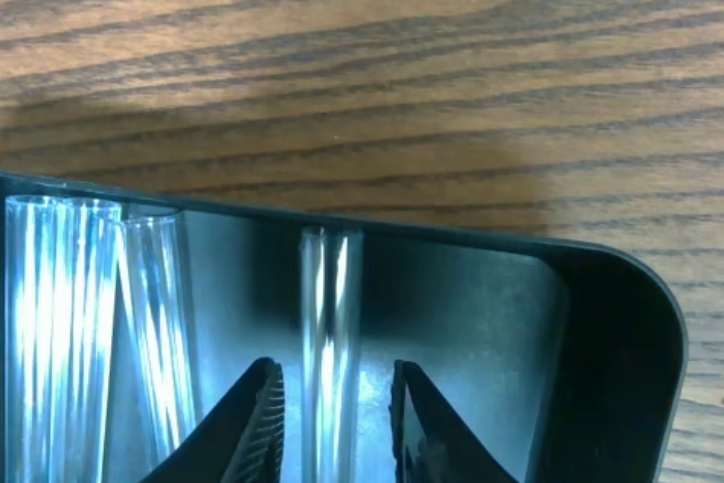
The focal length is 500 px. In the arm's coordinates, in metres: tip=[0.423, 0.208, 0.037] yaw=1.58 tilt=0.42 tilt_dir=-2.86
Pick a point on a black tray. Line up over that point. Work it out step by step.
Black tray: at (611, 316)
Spot straight below the gripper: (356, 324)
Gap right in the image ≈ 0.065 m
Gap up in the image ≈ 0.009 m
Image right, in the arm's axes = (cos(yaw), sin(yaw)) = (cos(1.58), sin(1.58)) = (-0.009, 1.000)
Image up, in the arm's axes = (-sin(yaw), cos(yaw)) = (-1.000, -0.009)
Move = gap right × image right + gap up × image up = 0.065 × (-0.009, 1.000) + 0.009 × (-1.000, -0.009) = (-0.010, 0.065) m
New position = tip + move = (0.423, 0.208) + (-0.010, 0.065) = (0.413, 0.273) m
Distance to move = √((-0.010)² + 0.065²) = 0.066 m
Lined up before the move (within 0.02 m)? 0.066 ≥ 0.02, so no
